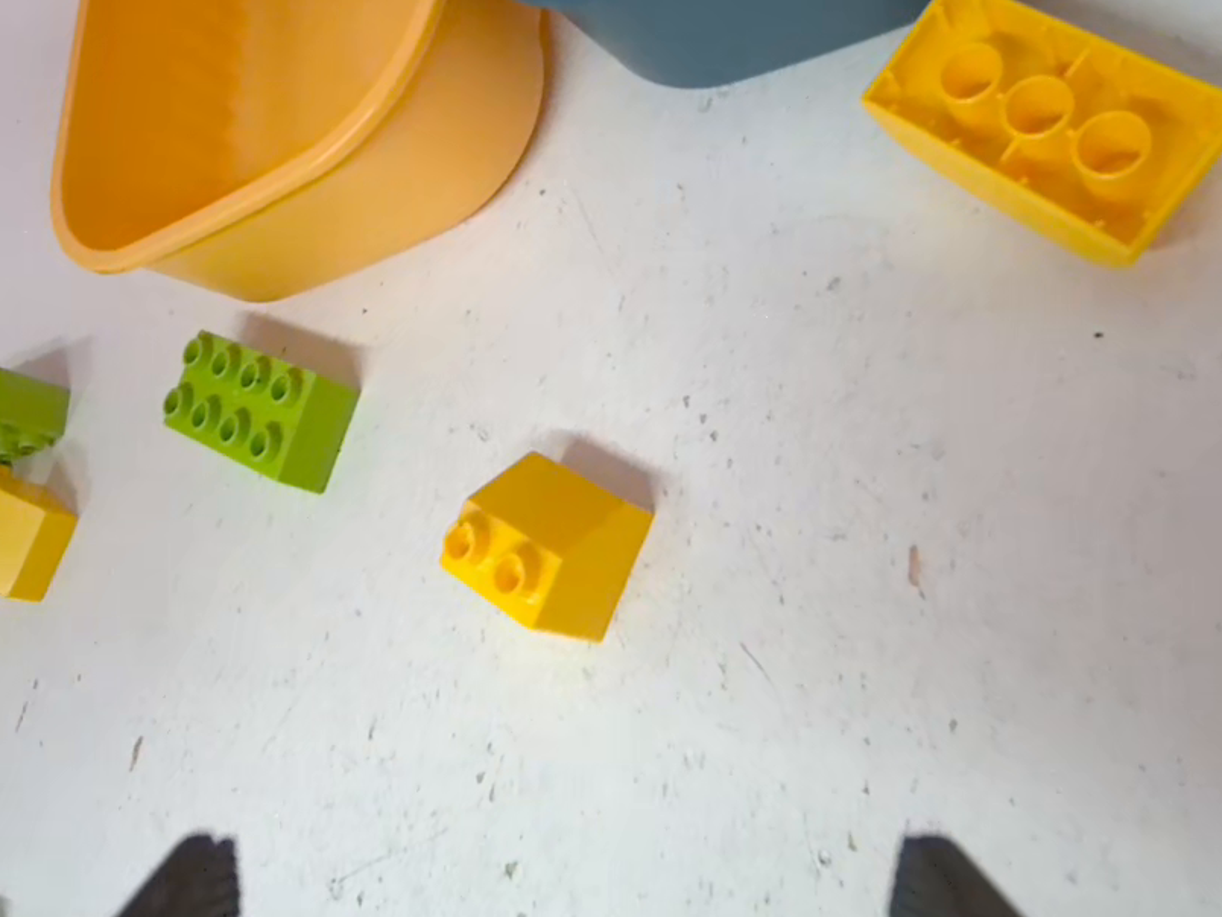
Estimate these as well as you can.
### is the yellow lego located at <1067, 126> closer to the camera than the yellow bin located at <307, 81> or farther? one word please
closer

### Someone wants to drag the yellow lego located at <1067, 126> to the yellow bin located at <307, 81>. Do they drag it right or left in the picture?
left

